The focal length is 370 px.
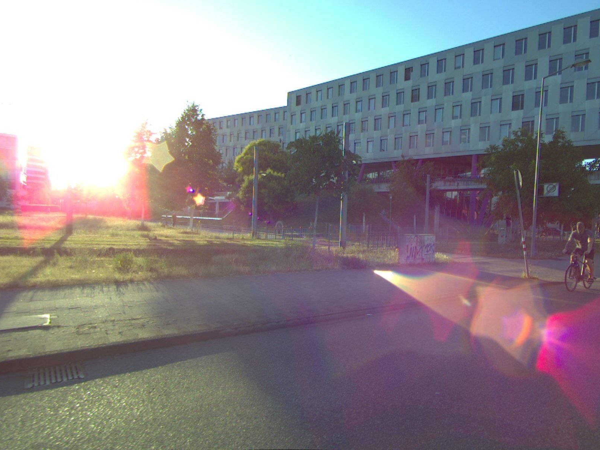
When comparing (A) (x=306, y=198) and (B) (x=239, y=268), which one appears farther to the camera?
(A) (x=306, y=198)

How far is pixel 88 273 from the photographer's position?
7707mm

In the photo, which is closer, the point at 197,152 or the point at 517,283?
the point at 517,283

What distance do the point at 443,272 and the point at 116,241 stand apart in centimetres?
1321

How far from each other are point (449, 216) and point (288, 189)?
3493 centimetres

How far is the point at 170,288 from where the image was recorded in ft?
22.6

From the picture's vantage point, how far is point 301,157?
13484 mm

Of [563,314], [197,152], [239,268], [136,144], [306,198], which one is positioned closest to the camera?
[563,314]

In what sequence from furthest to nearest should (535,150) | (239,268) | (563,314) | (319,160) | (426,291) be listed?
(535,150) > (319,160) > (239,268) > (426,291) > (563,314)

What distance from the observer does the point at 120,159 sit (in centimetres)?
3297

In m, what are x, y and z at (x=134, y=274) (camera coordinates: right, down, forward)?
(-3.61, 1.04, 7.93)

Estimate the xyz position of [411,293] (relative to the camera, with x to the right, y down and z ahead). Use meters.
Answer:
(2.28, 1.36, 7.65)

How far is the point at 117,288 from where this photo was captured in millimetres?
6599

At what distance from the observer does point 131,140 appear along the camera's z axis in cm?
3356

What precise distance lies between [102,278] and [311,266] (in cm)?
528

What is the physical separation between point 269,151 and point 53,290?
59347mm

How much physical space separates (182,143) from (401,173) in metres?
23.1

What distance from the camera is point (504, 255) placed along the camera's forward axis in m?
17.0

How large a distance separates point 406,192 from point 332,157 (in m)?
28.3

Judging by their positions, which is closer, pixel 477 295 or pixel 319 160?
pixel 477 295

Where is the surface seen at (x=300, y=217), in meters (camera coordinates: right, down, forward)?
(0.09, -0.83, 42.28)

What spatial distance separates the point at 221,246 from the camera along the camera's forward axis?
627 inches

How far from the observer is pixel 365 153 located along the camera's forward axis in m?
68.0
